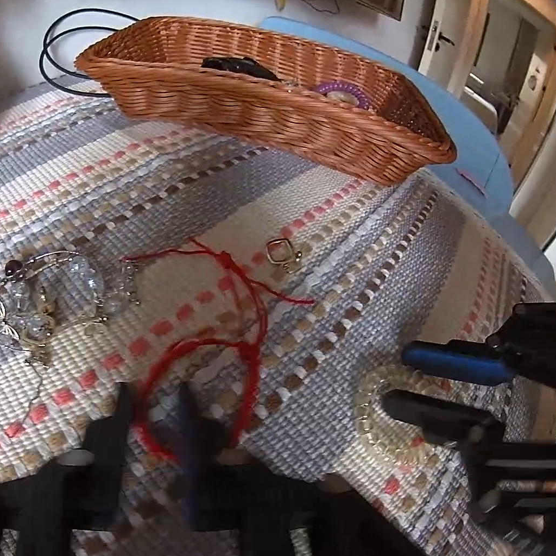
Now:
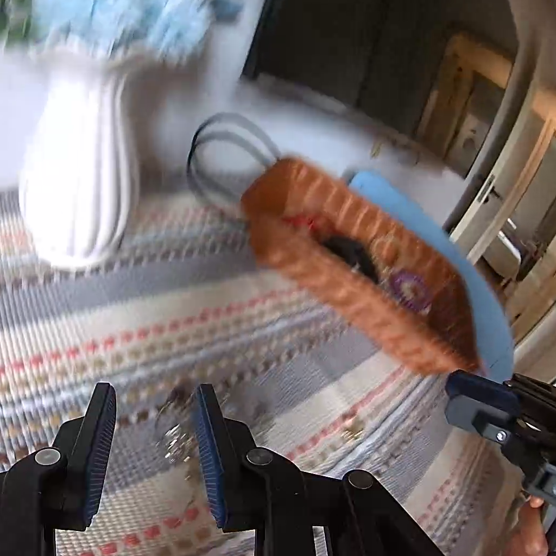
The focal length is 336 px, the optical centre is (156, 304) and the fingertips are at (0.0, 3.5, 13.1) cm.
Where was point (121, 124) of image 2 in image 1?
out of view
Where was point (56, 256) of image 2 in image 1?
out of view
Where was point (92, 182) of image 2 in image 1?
out of view
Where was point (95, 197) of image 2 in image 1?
out of view
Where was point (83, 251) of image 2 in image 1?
out of view
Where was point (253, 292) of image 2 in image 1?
[122, 144]
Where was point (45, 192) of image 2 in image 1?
out of view
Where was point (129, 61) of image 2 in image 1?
out of view
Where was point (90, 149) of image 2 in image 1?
out of view
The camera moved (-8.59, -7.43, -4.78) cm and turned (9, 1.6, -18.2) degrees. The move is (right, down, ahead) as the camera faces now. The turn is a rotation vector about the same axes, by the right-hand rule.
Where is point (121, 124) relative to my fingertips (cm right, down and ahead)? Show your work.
In image 1: out of view, so can't triangulate
Depth by eye ≈ 19.3 cm
Right of the camera ≈ -2.3 cm
Down from the camera ≈ -11.6 cm
From the fingertips = (right, down, depth) − fingertips = (-2.3, -11.6, 19.3) − (0.0, 3.5, 13.1) = (-2.3, -15.1, 6.2) cm
Between the fingers? no
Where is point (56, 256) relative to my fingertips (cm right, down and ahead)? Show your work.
In image 1: out of view, so can't triangulate
Depth by eye ≈ 25.3 cm
Right of the camera ≈ -7.8 cm
Down from the camera ≈ -3.8 cm
From the fingertips = (right, down, depth) − fingertips = (-7.8, -3.8, 25.3) − (0.0, 3.5, 13.1) = (-7.8, -7.3, 12.2) cm
Between the fingers? no
